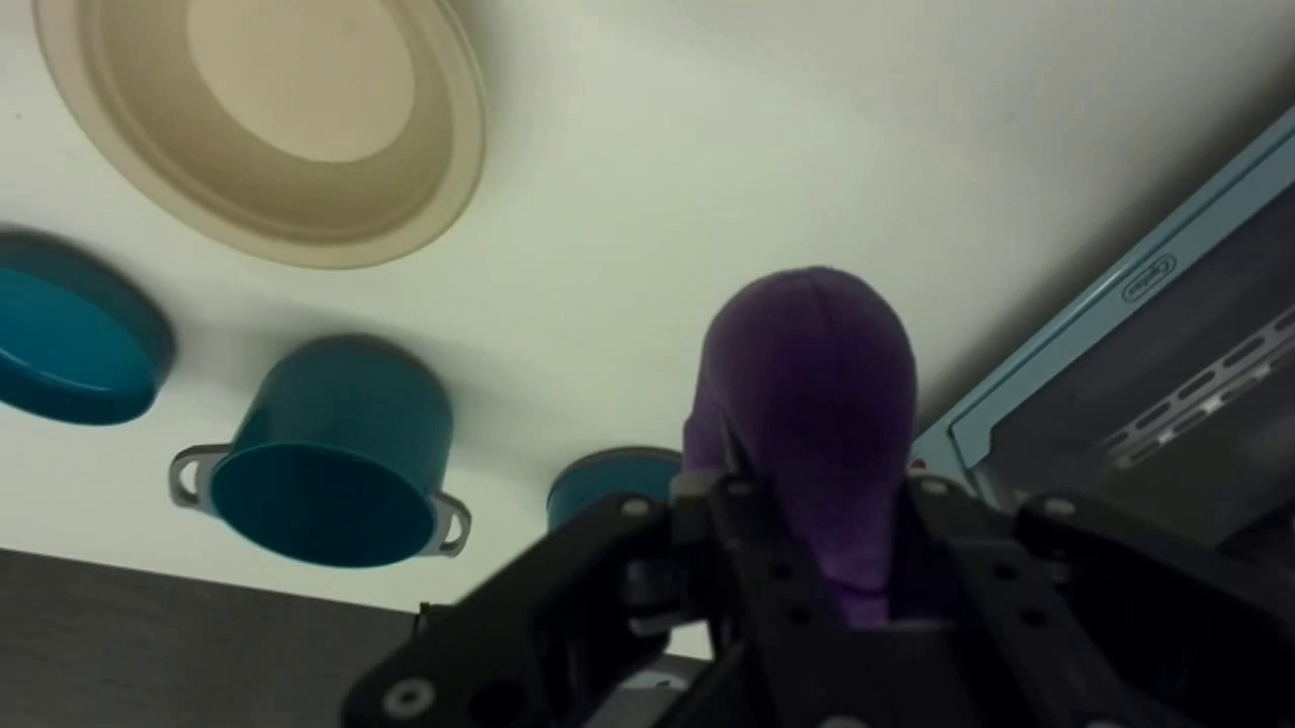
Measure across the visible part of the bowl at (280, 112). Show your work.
Physical span ≈ 15.4 cm
Opposite edges: (87, 133), (484, 133)
Span in pixels = 484 − 87 = 397 px
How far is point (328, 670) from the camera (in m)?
1.454
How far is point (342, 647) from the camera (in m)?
1.483
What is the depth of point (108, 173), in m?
0.341
